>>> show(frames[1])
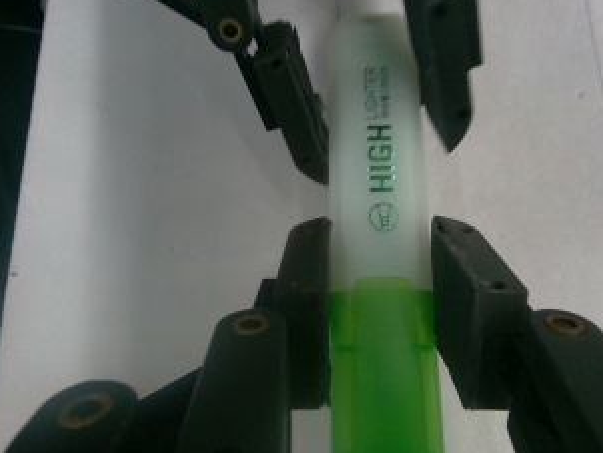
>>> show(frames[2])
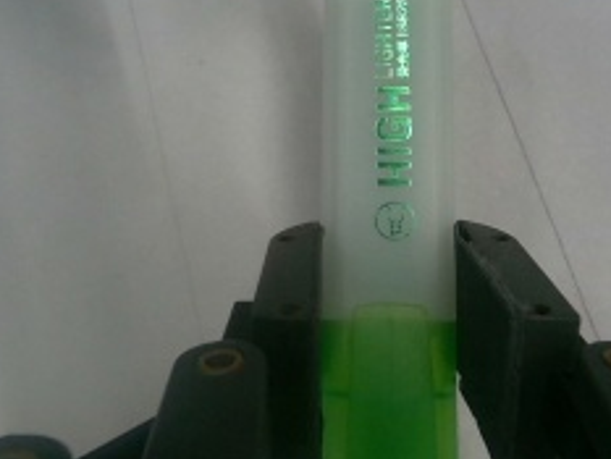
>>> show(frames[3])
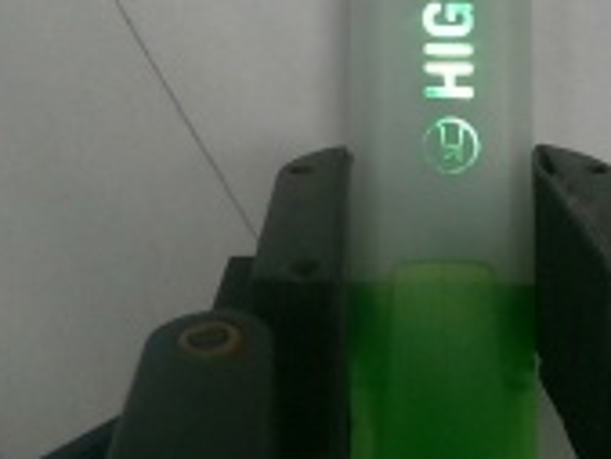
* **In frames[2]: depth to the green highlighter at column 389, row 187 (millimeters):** 84
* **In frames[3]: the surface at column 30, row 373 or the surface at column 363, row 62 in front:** surface at column 363, row 62
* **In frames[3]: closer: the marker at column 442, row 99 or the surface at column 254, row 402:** surface at column 254, row 402
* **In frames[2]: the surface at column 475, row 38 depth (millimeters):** 155
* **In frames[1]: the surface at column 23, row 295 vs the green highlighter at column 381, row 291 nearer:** green highlighter at column 381, row 291
